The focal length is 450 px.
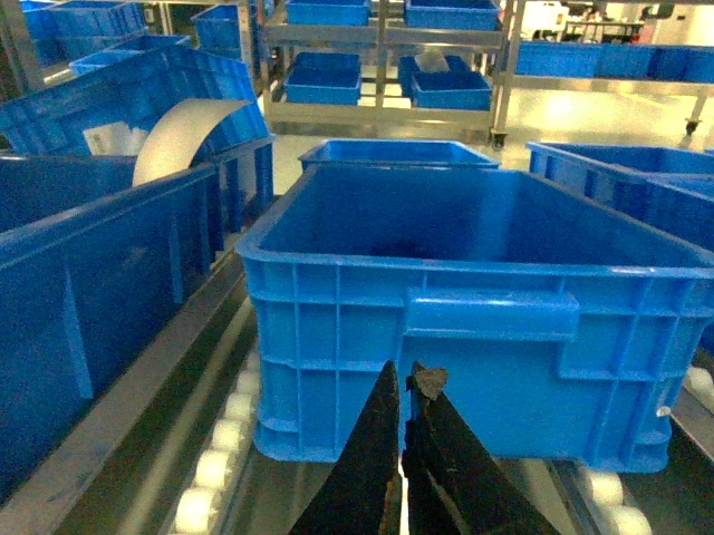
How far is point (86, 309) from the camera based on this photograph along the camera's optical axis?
36.1cm

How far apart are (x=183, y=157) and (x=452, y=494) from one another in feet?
1.939

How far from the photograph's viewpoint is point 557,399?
1.015 ft

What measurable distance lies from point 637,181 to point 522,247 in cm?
19.6

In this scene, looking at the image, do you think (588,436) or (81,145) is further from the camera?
(81,145)

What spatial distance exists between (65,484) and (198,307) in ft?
0.832

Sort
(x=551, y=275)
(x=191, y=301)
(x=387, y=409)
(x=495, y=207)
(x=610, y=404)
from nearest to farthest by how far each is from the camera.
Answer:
(x=387, y=409) < (x=551, y=275) < (x=610, y=404) < (x=191, y=301) < (x=495, y=207)

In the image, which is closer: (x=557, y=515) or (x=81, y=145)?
(x=557, y=515)

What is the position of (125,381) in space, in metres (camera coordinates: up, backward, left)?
(-0.088, -0.384, 0.206)

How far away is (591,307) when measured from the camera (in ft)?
0.903

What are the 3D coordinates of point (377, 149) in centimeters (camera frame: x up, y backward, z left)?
(30.5, -105.9, -2.5)

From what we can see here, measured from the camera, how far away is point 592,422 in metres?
0.318

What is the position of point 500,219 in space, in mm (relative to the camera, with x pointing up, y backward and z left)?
(90, -666, -197)

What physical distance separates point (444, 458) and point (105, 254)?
39.1 cm

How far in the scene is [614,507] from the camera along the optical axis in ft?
1.004

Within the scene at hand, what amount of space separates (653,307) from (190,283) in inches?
20.04

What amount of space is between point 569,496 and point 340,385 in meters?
0.207

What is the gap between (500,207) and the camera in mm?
661

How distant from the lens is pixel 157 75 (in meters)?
0.633

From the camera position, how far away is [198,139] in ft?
1.885

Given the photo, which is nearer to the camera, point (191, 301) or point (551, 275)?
point (551, 275)

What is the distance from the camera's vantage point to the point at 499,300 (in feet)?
0.861

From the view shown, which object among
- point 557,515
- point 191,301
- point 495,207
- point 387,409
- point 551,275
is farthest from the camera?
point 495,207
